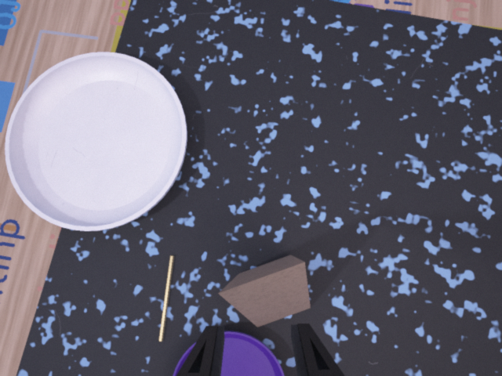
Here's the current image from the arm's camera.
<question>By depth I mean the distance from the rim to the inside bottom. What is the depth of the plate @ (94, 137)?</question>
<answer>1.5 centimetres</answer>
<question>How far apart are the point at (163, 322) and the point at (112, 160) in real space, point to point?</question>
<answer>12.7 centimetres</answer>
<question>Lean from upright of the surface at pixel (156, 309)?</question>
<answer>90 degrees</answer>
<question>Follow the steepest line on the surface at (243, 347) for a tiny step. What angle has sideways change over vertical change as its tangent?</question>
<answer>90 degrees</answer>
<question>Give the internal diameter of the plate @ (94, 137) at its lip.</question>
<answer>13.1 centimetres</answer>
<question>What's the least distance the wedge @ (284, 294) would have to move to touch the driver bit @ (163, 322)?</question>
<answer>4.9 centimetres</answer>
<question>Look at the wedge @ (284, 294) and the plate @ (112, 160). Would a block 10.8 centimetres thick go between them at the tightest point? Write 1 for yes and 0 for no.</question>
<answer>0</answer>
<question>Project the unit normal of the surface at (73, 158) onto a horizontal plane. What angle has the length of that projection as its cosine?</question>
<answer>90 degrees</answer>
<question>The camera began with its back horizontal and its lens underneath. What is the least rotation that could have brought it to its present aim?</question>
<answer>9 degrees</answer>
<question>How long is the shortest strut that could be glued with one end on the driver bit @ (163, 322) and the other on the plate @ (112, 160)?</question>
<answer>3.6 centimetres</answer>
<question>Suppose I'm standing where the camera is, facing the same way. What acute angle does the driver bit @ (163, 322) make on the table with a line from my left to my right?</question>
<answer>84 degrees</answer>
